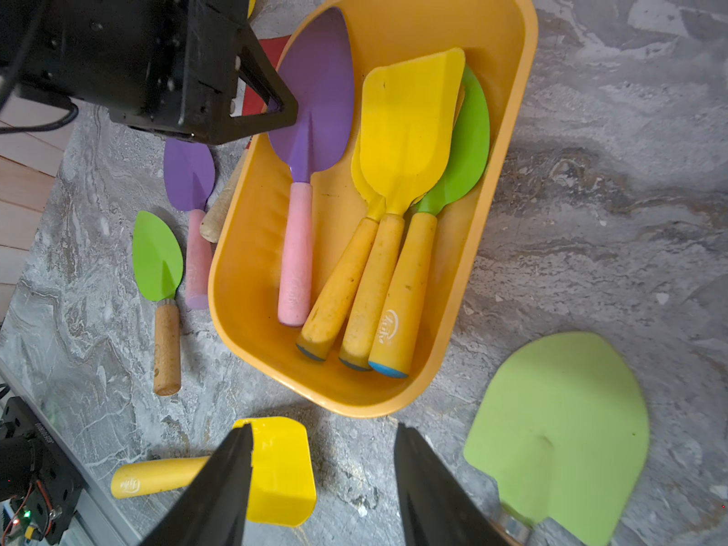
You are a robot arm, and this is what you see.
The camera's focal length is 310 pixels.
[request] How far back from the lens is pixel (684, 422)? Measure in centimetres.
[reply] 17.9 centimetres
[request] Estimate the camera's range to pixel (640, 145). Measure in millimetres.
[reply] 203 millimetres
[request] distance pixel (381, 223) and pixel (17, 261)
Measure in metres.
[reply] 0.694 metres
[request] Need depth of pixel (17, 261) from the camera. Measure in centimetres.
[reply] 48.0 centimetres
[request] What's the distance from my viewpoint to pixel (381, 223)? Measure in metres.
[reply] 0.225 metres
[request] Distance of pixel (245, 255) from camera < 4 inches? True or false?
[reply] False
